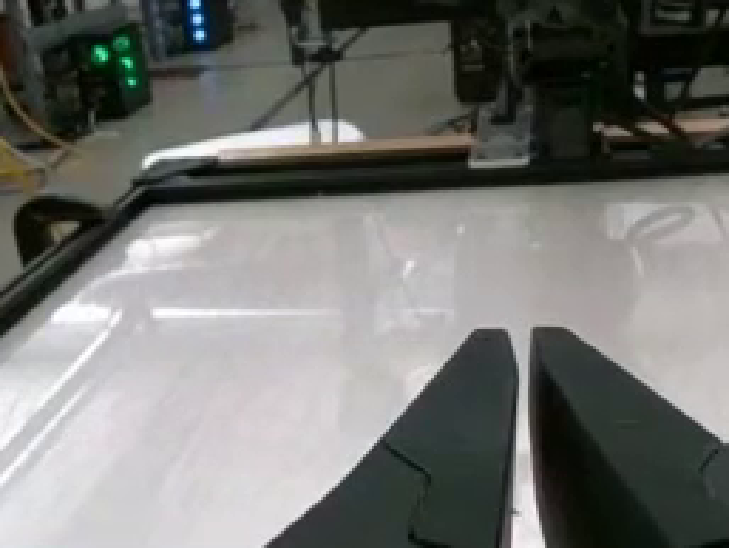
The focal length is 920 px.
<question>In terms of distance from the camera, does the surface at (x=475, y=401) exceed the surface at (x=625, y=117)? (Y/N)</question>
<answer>N.</answer>
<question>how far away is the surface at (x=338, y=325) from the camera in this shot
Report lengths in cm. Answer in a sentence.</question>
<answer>The camera is separated from the surface at (x=338, y=325) by 55.0 cm.</answer>
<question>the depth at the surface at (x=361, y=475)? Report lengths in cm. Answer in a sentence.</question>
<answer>From where the picture was taken, the surface at (x=361, y=475) is about 7.1 cm away.</answer>
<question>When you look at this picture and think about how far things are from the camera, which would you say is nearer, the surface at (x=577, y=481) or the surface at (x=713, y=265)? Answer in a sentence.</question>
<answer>Comparing the surface at (x=577, y=481) and the surface at (x=713, y=265), the smaller distance from the camera belongs to the surface at (x=577, y=481).</answer>
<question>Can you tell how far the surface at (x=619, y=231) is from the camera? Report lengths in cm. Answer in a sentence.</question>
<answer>From the viewpoint of this photo, the surface at (x=619, y=231) is 62.7 cm away.</answer>
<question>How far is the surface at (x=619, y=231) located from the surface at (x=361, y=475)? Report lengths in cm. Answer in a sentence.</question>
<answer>The distance separating the surface at (x=619, y=231) and the surface at (x=361, y=475) is roughly 58.6 cm.</answer>
